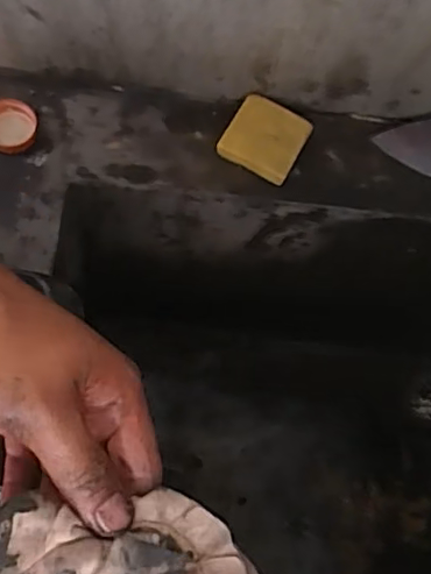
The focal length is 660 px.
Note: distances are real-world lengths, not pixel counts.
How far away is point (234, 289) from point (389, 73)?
40.9 centimetres

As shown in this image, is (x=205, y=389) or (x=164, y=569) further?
(x=205, y=389)

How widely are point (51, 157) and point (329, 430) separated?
0.69m

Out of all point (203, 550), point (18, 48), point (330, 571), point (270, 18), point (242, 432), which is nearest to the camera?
point (203, 550)

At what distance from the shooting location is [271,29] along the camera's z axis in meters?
0.58

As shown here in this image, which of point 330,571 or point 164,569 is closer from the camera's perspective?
point 164,569

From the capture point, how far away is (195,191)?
66.3 centimetres

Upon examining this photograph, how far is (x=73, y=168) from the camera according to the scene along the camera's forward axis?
66.1cm

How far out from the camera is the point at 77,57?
2.136 ft

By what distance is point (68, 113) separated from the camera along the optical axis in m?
0.68

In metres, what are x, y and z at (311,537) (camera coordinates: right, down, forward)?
(0.153, 0.399, 1.062)

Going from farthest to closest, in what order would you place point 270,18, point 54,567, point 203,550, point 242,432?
1. point 242,432
2. point 270,18
3. point 203,550
4. point 54,567

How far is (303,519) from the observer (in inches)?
41.66

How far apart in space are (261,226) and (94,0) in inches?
11.02

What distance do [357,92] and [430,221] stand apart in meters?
0.15

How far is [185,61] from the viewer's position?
629 millimetres

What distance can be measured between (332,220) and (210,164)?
0.461 feet

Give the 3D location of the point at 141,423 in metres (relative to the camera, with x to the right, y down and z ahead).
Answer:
(-0.033, 0.060, 0.293)

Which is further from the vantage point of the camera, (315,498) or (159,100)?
(315,498)

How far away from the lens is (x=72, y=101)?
0.68 m

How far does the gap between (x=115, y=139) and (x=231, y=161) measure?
12.2cm

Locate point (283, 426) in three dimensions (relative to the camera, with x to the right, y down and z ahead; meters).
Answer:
(0.116, 0.237, 1.127)

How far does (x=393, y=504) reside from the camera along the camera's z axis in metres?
1.05
